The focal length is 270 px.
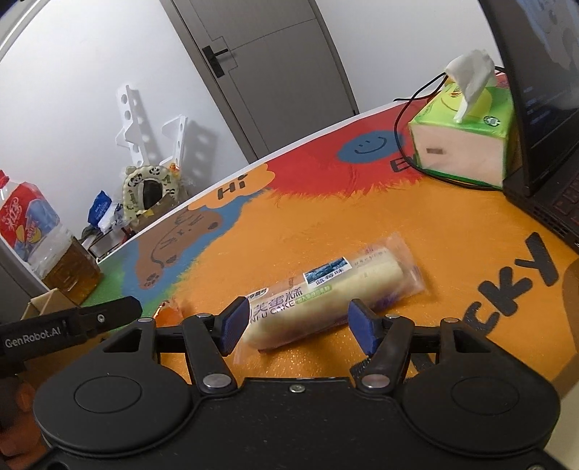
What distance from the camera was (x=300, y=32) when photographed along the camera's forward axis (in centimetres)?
138.7

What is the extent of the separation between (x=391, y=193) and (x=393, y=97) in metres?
1.262

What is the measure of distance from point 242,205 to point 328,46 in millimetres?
1694

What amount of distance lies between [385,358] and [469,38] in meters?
0.935

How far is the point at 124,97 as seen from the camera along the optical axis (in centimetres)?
129.9

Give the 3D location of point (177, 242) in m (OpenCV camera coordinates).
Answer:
(-0.171, 0.006, 0.363)

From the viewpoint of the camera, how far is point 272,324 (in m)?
0.168

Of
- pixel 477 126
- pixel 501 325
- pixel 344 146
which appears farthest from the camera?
pixel 344 146

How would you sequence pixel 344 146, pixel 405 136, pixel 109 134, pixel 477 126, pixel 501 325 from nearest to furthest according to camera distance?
pixel 501 325 → pixel 477 126 → pixel 405 136 → pixel 344 146 → pixel 109 134

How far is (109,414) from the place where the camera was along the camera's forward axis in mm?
36

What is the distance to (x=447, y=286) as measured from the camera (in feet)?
0.535

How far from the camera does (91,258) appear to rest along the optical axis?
1.322 feet

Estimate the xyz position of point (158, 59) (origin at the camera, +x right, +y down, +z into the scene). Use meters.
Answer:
(-0.880, -1.135, 1.268)

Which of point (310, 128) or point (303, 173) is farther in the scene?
point (310, 128)

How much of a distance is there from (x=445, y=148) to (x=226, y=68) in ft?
5.510

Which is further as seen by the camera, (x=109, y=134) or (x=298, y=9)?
(x=109, y=134)

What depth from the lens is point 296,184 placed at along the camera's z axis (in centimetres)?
34.2

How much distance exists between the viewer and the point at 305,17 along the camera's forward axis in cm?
132.5

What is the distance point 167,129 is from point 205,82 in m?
0.389

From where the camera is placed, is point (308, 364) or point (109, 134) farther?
point (109, 134)

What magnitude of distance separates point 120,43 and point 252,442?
202.0cm

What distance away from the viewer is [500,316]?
5.09 inches

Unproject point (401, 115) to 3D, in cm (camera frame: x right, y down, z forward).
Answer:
(15.3, -18.0, 34.5)
